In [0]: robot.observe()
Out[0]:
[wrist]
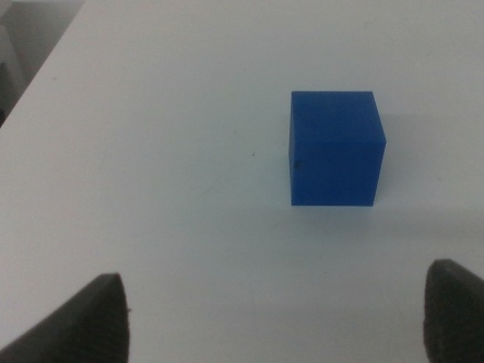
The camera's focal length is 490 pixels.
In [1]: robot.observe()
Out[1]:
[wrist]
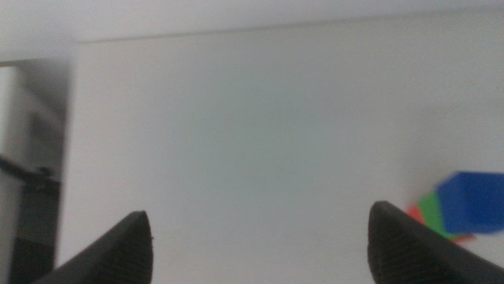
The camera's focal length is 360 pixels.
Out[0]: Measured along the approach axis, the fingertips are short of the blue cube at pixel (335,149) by 5.7 inches.
